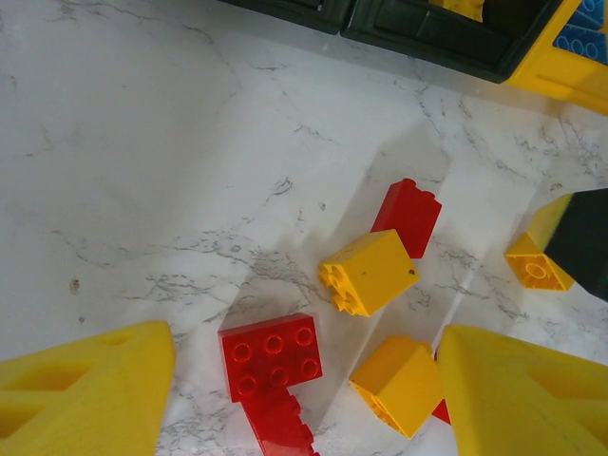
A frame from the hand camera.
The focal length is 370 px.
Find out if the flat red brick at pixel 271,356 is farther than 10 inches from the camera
no
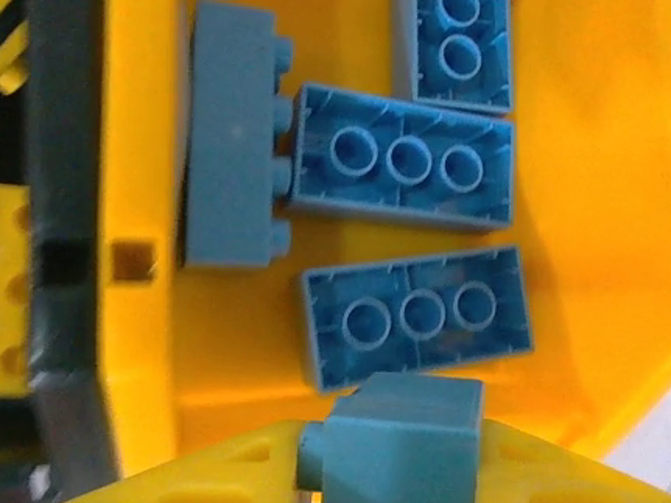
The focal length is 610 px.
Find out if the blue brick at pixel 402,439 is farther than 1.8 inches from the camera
yes
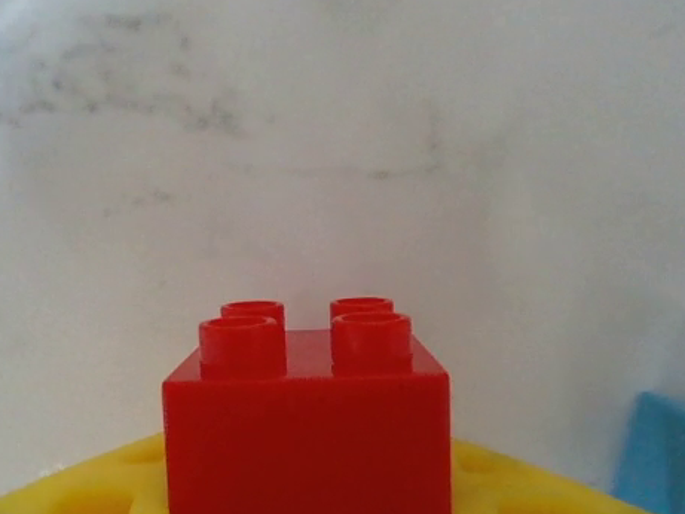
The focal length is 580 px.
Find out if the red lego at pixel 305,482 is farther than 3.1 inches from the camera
no
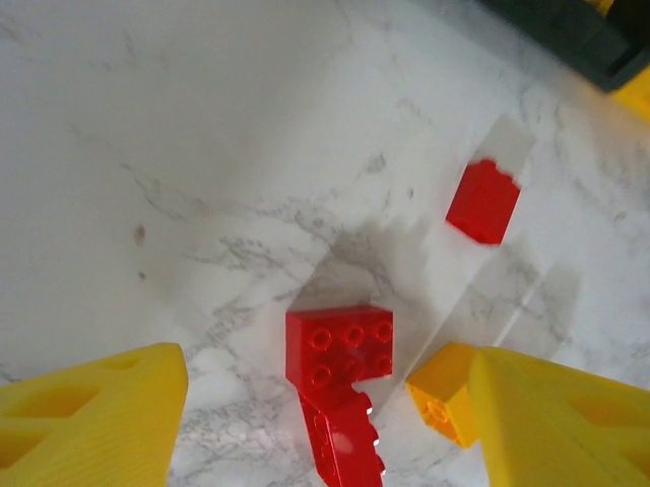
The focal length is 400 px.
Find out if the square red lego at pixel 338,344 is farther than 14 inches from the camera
no
